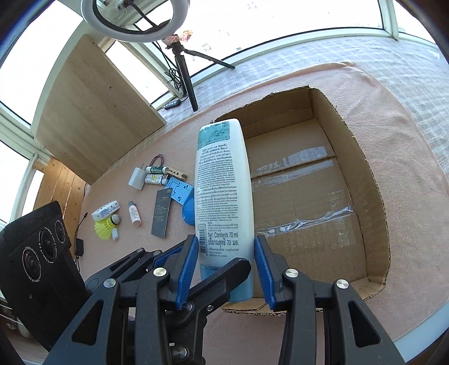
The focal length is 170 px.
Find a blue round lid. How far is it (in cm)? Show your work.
Location: (189, 205)
Edge pixels: (187, 198), (188, 224)
Size in pixels = sqrt((188 - 187)^2 + (224 - 198)^2) = 26 px
True size ≈ 4.4 cm
Depth = focal length * true size / size in pixels = 170 * 4.4 / 26 = 28.8 cm
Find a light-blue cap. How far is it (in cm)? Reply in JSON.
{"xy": [244, 292], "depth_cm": 11.2}
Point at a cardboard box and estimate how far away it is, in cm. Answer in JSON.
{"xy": [320, 210], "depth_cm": 19.1}
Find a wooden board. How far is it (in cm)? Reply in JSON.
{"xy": [94, 117], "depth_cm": 40.0}
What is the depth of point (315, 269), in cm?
16.9
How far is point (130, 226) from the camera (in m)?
0.369
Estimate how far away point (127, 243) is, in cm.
35.3
